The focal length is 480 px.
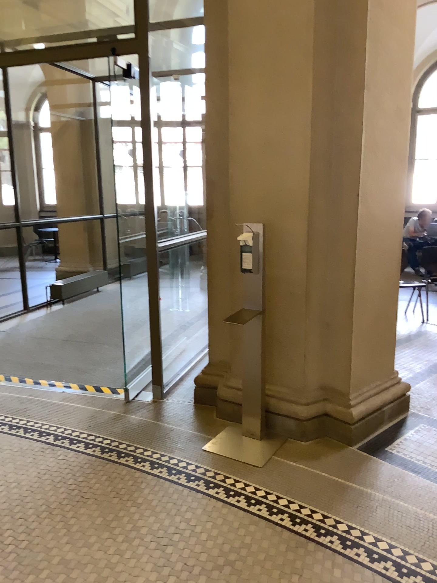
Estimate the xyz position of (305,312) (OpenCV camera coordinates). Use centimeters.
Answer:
(53, 14, 299)

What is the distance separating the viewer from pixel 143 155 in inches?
132

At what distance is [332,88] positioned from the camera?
276cm

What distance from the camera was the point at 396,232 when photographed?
319cm

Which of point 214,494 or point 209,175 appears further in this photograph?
point 209,175

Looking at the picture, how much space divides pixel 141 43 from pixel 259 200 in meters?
1.30

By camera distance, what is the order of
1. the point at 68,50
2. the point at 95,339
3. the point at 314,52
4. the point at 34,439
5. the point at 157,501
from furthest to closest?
the point at 95,339 → the point at 68,50 → the point at 34,439 → the point at 314,52 → the point at 157,501

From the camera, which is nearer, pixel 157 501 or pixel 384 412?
pixel 157 501

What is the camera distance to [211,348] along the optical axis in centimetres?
359

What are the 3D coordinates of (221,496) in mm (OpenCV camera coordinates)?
(7, 1047, 2455)

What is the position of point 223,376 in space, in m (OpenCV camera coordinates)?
(0.03, 0.61, 3.44)

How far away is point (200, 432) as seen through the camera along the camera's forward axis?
310cm

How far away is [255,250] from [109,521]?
1579 millimetres

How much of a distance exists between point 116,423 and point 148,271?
106cm

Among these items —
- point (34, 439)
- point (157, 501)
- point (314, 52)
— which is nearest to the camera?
point (157, 501)

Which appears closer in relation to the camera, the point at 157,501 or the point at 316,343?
the point at 157,501

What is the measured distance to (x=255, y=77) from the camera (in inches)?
112

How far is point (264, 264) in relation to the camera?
2895 millimetres

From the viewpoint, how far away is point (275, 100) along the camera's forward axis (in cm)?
280

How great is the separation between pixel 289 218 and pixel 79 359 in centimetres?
251

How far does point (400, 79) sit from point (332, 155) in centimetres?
66

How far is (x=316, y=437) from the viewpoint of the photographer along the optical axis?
9.84 ft

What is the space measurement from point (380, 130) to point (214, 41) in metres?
1.21
